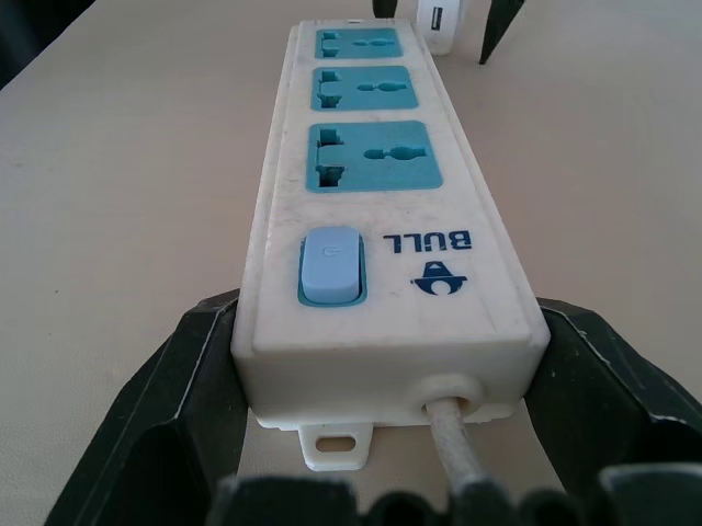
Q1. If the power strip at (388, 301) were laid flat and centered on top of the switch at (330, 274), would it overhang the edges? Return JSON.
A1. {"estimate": "yes"}

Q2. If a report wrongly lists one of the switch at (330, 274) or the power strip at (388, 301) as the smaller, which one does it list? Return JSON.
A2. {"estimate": "the power strip"}

